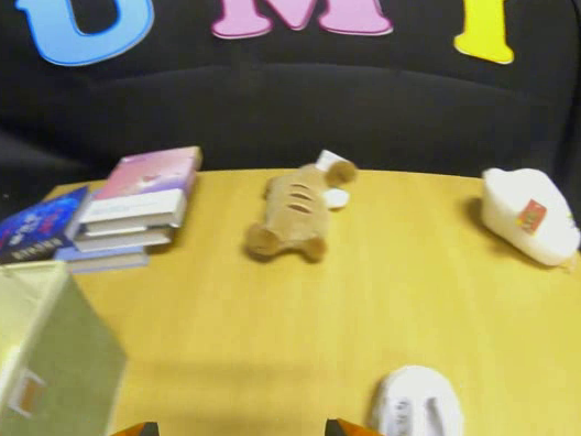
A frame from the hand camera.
**Does the white shoe seen at column 420, row 413 appear closer to the camera than the tabletop seen at column 297, row 339 in this picture? (Y/N)**
Y

**Does the point at column 170, row 300 appear closer to the camera than the point at column 457, row 240 in this picture? (Y/N)**
Y

**Does the point at column 306, row 393 appear closer to the camera than the point at column 429, row 75 in this picture? (Y/N)**
Y

**Does the point at column 66, row 164 appear closer to the camera than the point at column 330, row 314 in this picture? (Y/N)**
N

**Guess how far the point at column 73, row 133 is from the lens. Give it in millimeters. Number only.**
783

**Let me check the distance from the tabletop seen at column 297, row 339 to the white shoe seen at column 420, row 413. Give it in millimeters. Number only.**
176

**If you measured straight from the point at column 170, row 300 to the point at column 330, row 314 with a ruler, what would you get? Give it in millimeters. Number only.**
214

**Quick check: how far is the point at column 429, row 75 from the point at column 457, row 240? Give it in millimeters. Number only.**
417

